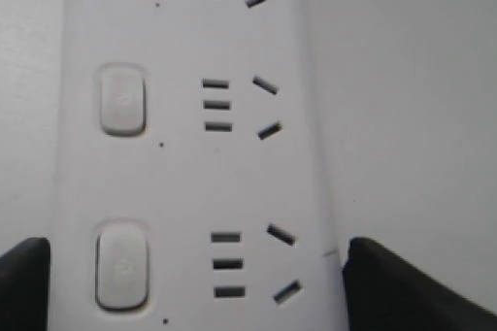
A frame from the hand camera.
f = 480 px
What planar move lines the claw up with the strip at [188, 177], no forward motion, in cm? Digits only. Count right and up as positive. -> (-0.4, 2.8)
Measured only along the gripper's pointing direction, how far away from the fingertips is the strip at [188, 177], in cm? Digits only. -> 0.7
